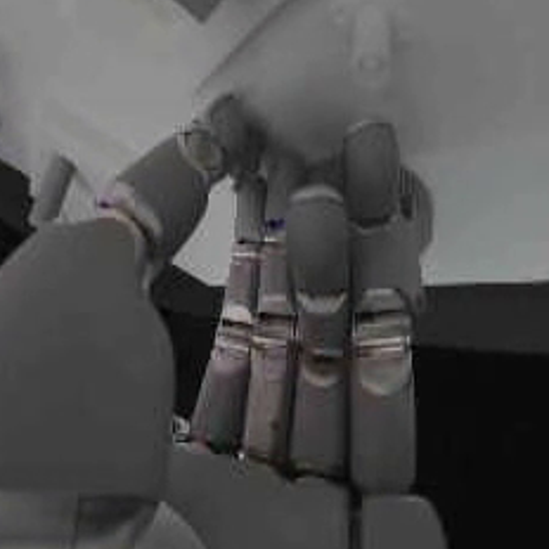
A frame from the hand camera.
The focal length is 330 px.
(1) Distance from camera to the small peg @ <367, 41>: does it exceed 5 cm?
Solution: yep
(2) Camera distance of the spot at <76, 136>? Tell me briefly.
Solution: The spot at <76, 136> sits about 13.4 cm away.
(3) Which is farther from the spot the photo was taken from, the spot at <289, 46> or the spot at <247, 105>? Tell me briefly.
Solution: The spot at <247, 105> is further away.
(4) Need depth of the spot at <150, 41> from the camera. Tell me briefly.
Solution: The camera is 8.7 cm from the spot at <150, 41>.
(5) What's the straight distance from the small peg @ <367, 41> over to the spot at <289, 46>? Tell me briefly.
Solution: The distance is about 2.6 cm.
(6) How much distance separates the camera from the spot at <296, 88>? Tell me briefly.
Solution: Close to 10.2 cm.
(7) For this image, determine the depth of the spot at <176, 102>. Tell me briefly.
Solution: It's 11.5 cm away.
(8) Please report the distance between the lens and the spot at <360, 95>. Tell me briefly.
Solution: I'd estimate 9.8 cm.
